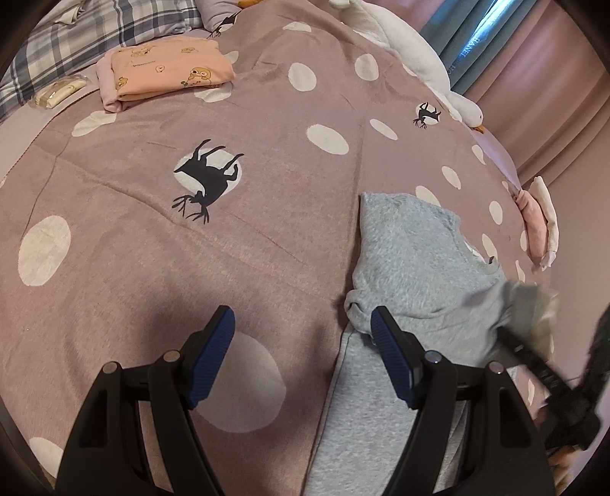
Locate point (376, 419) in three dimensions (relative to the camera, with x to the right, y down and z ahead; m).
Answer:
(0.057, 0.137, 0.146)

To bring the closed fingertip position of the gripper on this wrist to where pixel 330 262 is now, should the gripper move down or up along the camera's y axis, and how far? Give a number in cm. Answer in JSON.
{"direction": "up", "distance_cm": 2.3}

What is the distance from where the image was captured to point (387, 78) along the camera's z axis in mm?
434

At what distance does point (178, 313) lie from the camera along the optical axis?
0.138m

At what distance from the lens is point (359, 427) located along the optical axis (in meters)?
0.138

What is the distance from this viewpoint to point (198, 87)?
258mm

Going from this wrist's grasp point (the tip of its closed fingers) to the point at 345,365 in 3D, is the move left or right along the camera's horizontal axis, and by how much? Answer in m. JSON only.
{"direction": "right", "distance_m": 0.031}

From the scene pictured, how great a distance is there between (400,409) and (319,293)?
0.131 m

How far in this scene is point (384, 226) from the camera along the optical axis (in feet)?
0.779

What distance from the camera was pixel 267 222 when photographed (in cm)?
20.5

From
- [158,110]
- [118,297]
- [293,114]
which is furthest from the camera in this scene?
[293,114]

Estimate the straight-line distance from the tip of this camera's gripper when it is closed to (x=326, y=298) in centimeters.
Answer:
6.3

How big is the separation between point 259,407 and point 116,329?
11.0cm

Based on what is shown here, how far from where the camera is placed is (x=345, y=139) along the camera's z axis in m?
0.336

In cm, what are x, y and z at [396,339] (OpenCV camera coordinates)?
(3.7, 3.7, 8.5)

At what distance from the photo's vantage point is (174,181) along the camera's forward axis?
0.186m

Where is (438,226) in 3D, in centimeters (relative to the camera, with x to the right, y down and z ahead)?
(20.3, -3.6, 31.6)

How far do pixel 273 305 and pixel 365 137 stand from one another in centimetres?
33.3

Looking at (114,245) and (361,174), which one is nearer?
(114,245)

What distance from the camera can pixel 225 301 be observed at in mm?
156

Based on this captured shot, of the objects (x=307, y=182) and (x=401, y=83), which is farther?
(x=401, y=83)

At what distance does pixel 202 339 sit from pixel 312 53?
53.5 centimetres

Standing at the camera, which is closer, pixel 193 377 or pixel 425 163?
pixel 193 377

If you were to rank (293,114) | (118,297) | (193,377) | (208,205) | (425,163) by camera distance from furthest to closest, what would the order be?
(425,163) > (293,114) > (208,205) > (118,297) > (193,377)

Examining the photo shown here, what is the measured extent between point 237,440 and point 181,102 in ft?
1.201

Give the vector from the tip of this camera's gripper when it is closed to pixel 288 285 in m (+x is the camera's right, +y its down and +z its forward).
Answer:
(-0.014, -0.007, 0.052)

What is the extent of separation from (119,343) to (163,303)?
4.5 cm
